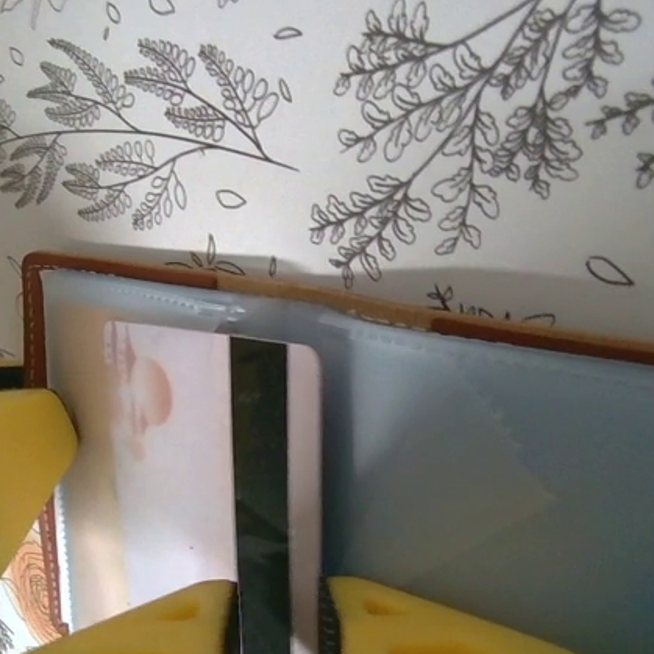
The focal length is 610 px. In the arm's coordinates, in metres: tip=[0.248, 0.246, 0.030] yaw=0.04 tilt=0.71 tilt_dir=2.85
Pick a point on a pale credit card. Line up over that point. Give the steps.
Pale credit card: at (191, 469)
Spot straight below the gripper: (293, 597)
Gap right in the picture ≈ -0.024 m
Gap up in the picture ≈ 0.015 m
Picture right, in the arm's axes = (cos(yaw), sin(yaw)) = (cos(0.04), sin(0.04)) = (0.999, 0.040)
Picture up, in the arm's axes = (-sin(yaw), cos(yaw)) = (-0.040, 0.999)
Move = gap right × picture right + gap up × picture up = -0.024 × (0.999, 0.040) + 0.015 × (-0.040, 0.999) = (-0.025, 0.014) m
New position = tip + move = (0.248, 0.246) + (-0.025, 0.014) = (0.223, 0.260) m
Length of the move = √((-0.025)² + 0.014²) = 0.029 m
Lined up already (within 0.02 m)? 0.029 ≥ 0.02, so no
